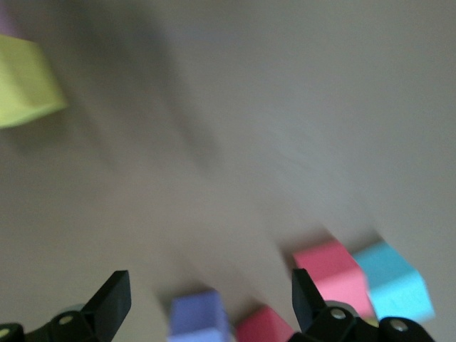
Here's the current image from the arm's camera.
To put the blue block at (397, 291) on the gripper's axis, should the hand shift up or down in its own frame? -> In the tool frame, pointing straight at the blue block at (397, 291) requires the gripper to move down.
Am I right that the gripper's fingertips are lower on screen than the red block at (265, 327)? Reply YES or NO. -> NO.
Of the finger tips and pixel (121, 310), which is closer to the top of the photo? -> The finger tips are nearer the top of the photo than pixel (121, 310).
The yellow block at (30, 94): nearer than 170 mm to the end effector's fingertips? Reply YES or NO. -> NO
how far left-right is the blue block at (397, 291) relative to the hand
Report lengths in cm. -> Roughly 19.5 cm right for the blue block at (397, 291).
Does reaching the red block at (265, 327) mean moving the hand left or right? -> It's right for the red block at (265, 327).
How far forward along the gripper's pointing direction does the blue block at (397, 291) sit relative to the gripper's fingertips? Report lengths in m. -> Still 0.122 m.
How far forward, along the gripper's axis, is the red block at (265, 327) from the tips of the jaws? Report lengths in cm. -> That'd be 16.0 cm.
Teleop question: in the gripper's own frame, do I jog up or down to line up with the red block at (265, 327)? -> To aim directly at the red block at (265, 327), the end effector must shift, in its own frame, down.
